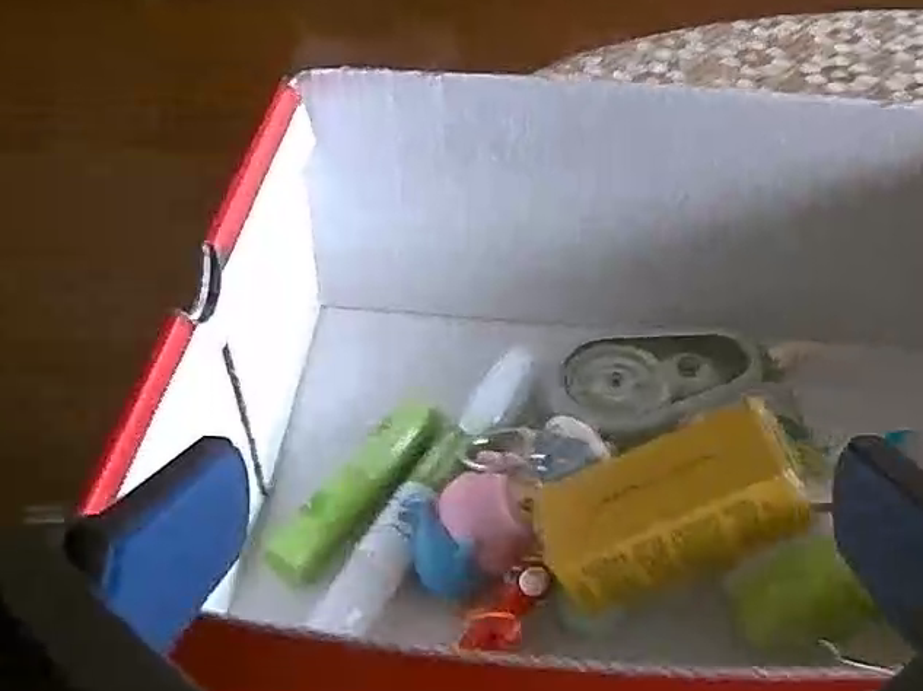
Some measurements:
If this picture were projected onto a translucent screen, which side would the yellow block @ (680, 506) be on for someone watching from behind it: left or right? left
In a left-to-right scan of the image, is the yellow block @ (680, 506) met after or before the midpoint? after
